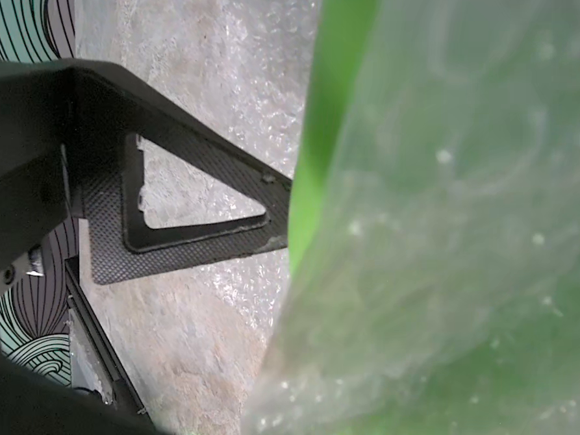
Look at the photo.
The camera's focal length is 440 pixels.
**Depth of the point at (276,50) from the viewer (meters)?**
Approx. 0.209 m

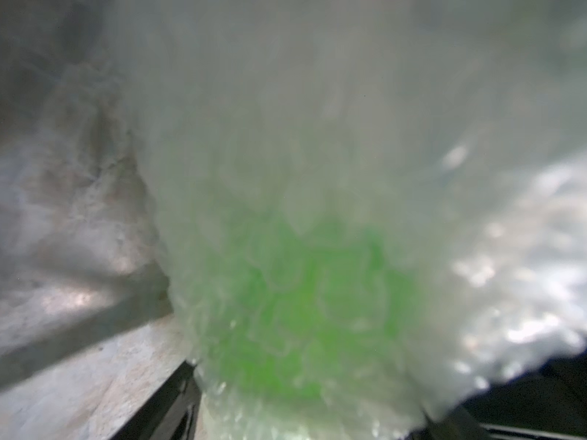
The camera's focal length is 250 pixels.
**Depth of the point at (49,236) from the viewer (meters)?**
Approx. 0.067 m

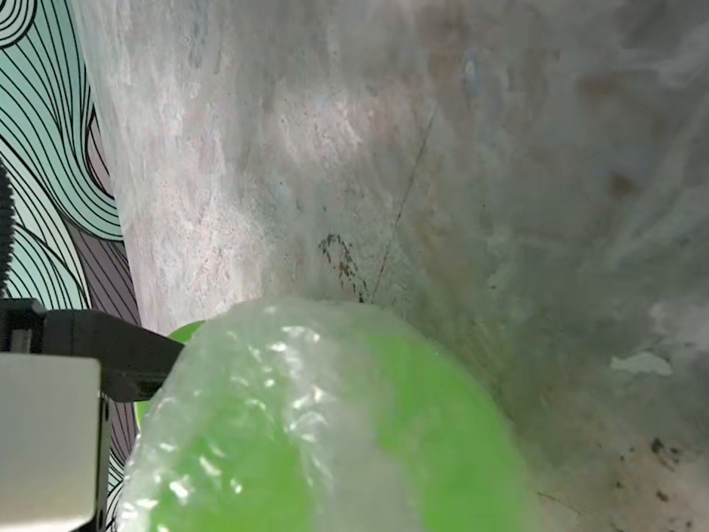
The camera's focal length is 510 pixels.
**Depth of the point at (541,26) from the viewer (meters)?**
Approx. 0.115 m

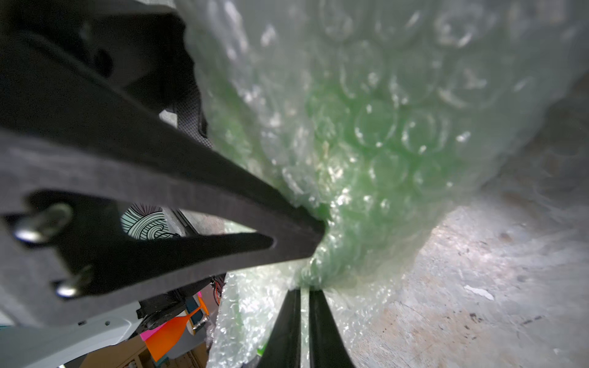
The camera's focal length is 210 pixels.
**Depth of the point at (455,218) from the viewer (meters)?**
Approx. 0.101 m

